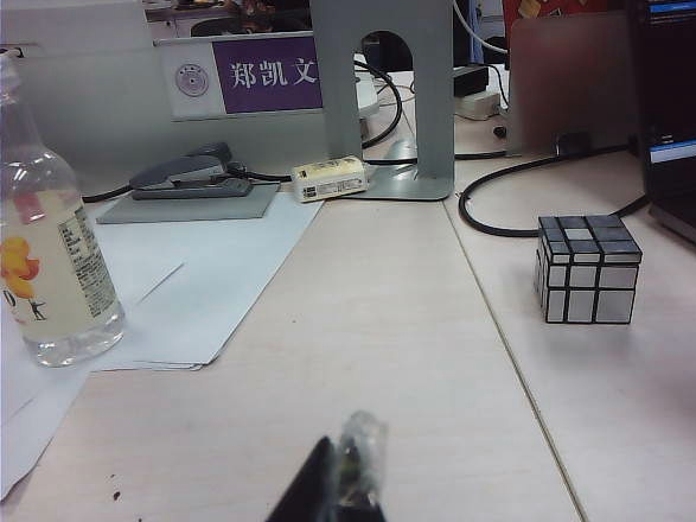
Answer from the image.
(1) How close are the fingertips to the bottle near <48, 260>, distance-wise?
Solution: ~31.9 centimeters
